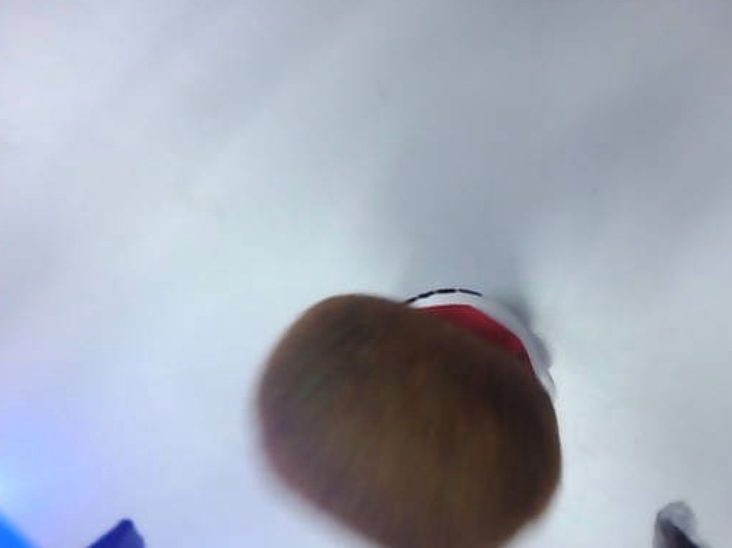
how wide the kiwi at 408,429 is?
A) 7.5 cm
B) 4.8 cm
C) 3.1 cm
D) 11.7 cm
B)
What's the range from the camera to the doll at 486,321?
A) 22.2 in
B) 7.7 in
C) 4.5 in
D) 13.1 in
B)
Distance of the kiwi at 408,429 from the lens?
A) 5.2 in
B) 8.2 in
A)
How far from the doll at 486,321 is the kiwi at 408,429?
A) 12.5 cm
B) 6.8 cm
B)
